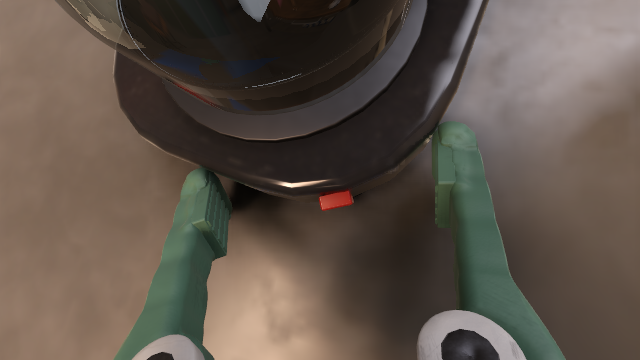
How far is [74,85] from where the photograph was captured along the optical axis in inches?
7.75

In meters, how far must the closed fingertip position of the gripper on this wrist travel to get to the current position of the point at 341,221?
0.030

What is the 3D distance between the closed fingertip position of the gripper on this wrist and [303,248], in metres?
0.043

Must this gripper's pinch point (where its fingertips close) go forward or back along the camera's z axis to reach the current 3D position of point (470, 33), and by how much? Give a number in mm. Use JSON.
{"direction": "back", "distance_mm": 20}

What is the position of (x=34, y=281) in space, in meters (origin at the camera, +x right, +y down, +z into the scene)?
(-0.178, 0.063, 0.172)

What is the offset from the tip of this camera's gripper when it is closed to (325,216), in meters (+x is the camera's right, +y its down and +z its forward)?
(0.002, 0.024, 0.012)

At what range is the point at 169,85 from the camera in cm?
13.3

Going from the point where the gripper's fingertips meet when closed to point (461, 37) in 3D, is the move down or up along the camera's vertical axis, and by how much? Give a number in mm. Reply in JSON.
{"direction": "up", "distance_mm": 55}

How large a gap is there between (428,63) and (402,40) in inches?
0.58

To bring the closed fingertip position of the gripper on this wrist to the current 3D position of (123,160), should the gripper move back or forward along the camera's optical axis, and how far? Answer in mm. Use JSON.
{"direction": "forward", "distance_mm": 42}

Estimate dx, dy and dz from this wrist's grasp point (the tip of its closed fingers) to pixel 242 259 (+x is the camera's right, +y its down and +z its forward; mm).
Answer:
(-44, 48, 15)

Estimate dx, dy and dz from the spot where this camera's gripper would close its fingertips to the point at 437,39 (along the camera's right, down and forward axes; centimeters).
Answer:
(4.8, -5.5, -1.9)

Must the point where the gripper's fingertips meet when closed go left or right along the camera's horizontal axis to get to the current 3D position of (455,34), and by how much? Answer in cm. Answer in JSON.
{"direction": "right", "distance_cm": 5.6}

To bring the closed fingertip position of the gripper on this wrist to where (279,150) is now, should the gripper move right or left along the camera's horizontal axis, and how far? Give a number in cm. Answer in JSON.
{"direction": "left", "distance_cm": 1.9}

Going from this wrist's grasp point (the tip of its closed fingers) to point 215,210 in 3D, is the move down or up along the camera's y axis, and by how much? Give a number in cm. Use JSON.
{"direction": "down", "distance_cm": 1.8}

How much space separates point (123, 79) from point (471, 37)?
0.552 feet

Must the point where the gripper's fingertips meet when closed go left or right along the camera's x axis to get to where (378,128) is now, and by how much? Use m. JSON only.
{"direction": "right", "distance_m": 0.023}

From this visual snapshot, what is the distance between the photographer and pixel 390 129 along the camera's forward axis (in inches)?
4.45

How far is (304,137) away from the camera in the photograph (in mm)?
118
